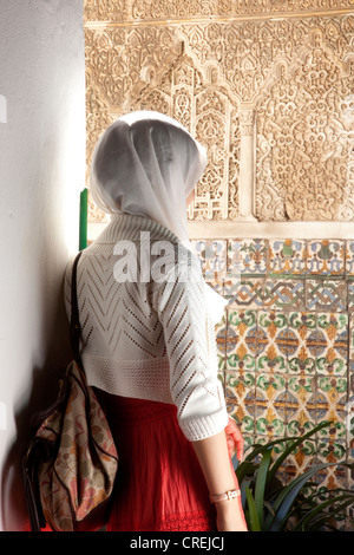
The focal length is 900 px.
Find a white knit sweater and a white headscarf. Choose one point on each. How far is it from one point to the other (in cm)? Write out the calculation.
White knit sweater: pixel (150, 326), depth ≈ 224.2 cm
White headscarf: pixel (149, 175), depth ≈ 234.9 cm
Offset across the image ≈ 38.9 cm
Depth offset = 234.9 - 224.2 = 10.7 cm
Distance = √(offset across the image² + depth offset²) = √(38.9² + 10.7²) = 40.3 cm
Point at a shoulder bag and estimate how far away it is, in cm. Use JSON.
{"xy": [70, 452], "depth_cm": 219.7}
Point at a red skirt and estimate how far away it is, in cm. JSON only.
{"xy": [155, 471], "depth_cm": 228.1}
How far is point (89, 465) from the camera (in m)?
2.201
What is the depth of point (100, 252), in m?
2.357
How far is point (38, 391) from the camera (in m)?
2.364
